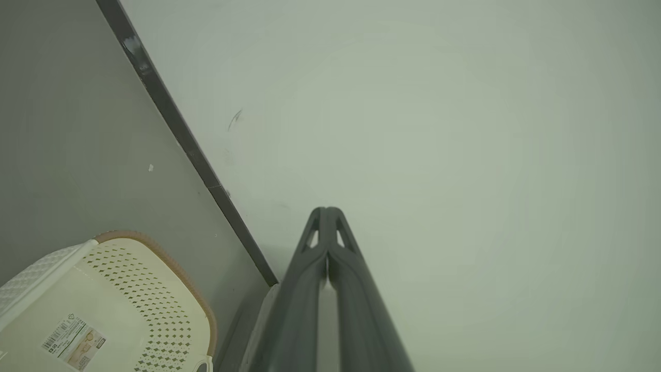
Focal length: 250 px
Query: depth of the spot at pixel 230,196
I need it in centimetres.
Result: 70.6
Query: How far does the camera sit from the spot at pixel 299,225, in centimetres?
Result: 73.0
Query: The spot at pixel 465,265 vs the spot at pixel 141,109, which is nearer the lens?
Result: spot at pixel 141,109
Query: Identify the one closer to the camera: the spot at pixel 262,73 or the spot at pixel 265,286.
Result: spot at pixel 262,73
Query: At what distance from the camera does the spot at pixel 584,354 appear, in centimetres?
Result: 83.1
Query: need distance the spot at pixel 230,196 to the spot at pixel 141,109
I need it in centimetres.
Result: 29.0
